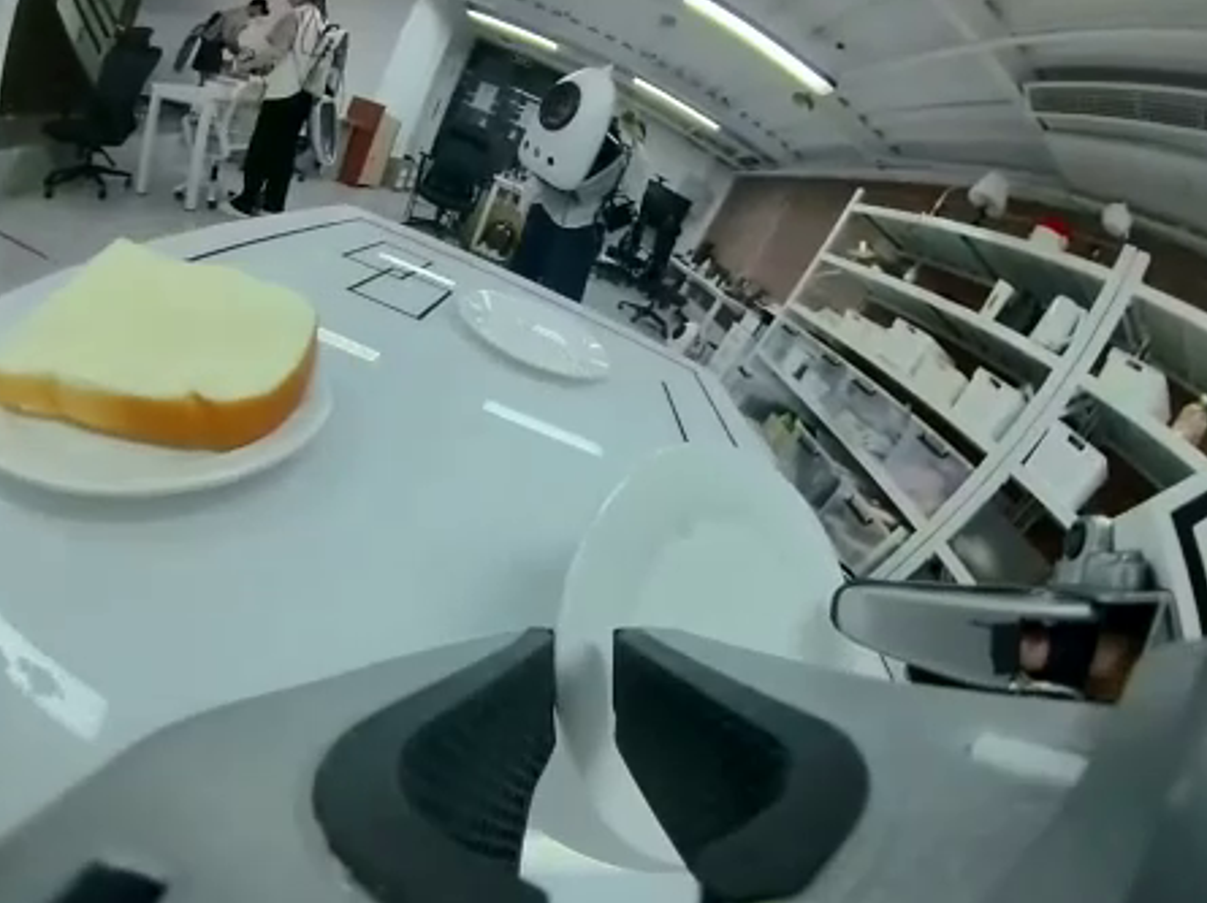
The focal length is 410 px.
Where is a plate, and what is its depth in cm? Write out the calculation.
Position in the image: (516, 326)
Opposite edges: (458, 301), (608, 365)
Span in the image = √((608 − 458)² + (365 − 301)²) = 163 px
Real span ≈ 15.7 cm
Depth = focal length × real span / span in the image = 410 × 15.7 / 163 = 39.5 cm
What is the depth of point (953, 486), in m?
1.377
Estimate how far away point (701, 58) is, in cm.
342.4
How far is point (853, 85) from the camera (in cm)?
244.0
